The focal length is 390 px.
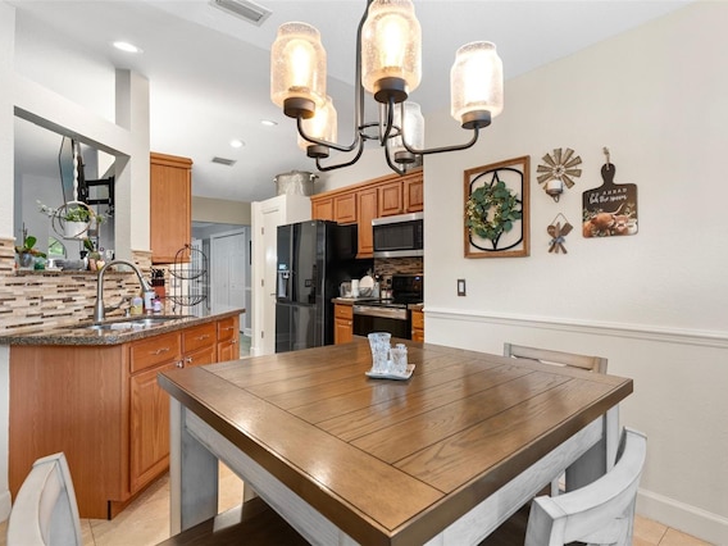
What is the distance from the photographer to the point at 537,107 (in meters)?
2.35

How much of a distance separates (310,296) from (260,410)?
348 cm

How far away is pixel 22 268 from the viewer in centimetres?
210

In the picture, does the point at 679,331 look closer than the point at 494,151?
Yes

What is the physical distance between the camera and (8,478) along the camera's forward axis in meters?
1.91

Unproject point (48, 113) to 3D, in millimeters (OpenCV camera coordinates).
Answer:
(-1755, -887, 2219)

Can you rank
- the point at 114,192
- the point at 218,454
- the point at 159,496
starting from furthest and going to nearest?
the point at 114,192 > the point at 159,496 > the point at 218,454

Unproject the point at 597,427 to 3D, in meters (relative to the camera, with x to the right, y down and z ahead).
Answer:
(0.66, 0.44, 1.10)

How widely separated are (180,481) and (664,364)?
2117 mm

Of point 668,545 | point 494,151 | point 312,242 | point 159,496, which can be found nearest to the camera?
point 668,545

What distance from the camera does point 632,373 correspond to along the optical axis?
6.47 ft

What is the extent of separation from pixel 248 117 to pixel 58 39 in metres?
1.62

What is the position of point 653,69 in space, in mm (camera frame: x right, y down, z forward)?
(1419, -997, 1899)

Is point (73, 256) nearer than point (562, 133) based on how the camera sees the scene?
No

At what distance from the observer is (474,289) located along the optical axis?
105 inches

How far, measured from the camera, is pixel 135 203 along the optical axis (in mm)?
2919

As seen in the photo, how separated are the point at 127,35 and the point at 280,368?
2333 millimetres

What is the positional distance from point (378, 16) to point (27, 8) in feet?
7.15

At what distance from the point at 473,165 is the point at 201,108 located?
2.57m

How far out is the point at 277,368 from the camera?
1.37 metres

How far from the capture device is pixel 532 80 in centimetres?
237

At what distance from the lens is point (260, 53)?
2.54 metres

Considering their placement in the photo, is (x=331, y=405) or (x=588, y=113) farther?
(x=588, y=113)
